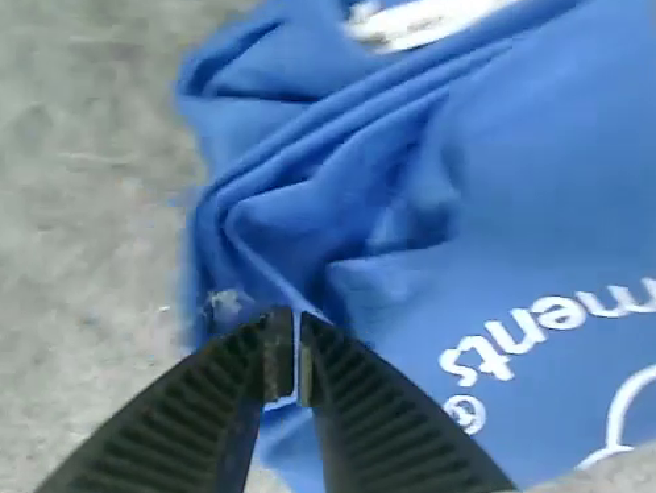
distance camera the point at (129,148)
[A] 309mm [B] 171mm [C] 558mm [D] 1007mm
[B] 171mm
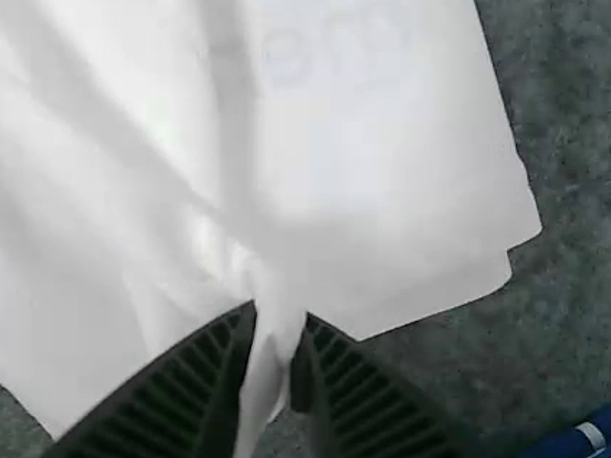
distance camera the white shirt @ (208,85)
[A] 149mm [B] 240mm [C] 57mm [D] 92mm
[A] 149mm
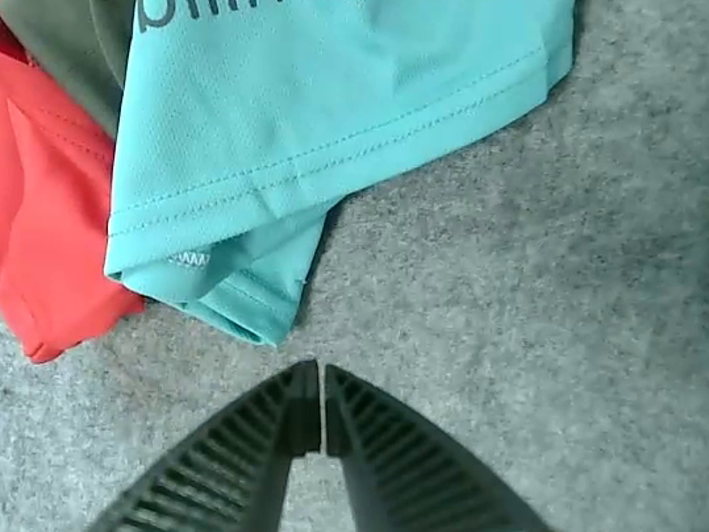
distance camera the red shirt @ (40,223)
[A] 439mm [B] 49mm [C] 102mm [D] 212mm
[D] 212mm
